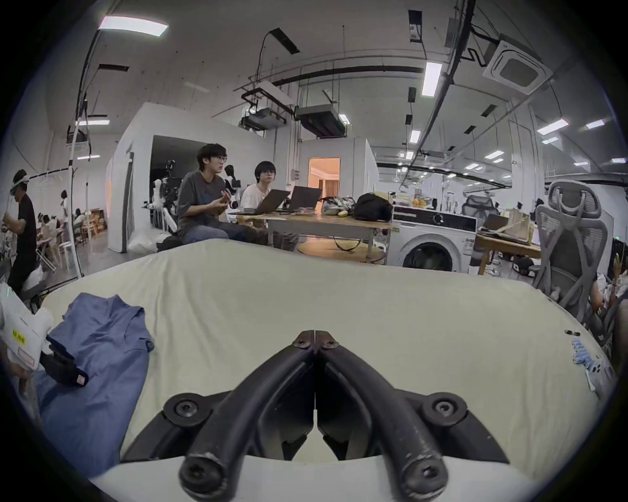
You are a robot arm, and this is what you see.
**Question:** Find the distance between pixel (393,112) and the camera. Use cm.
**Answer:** Roughly 553.9 cm.

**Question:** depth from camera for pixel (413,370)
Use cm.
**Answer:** Somewhere near 24.1 cm.

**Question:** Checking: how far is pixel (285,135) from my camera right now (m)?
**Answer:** Roughly 5.412 m from the viewpoint.

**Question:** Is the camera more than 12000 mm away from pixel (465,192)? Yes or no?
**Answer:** no

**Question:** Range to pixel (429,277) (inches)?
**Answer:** 26.6 in or so.

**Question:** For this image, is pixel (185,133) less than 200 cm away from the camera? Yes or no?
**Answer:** no

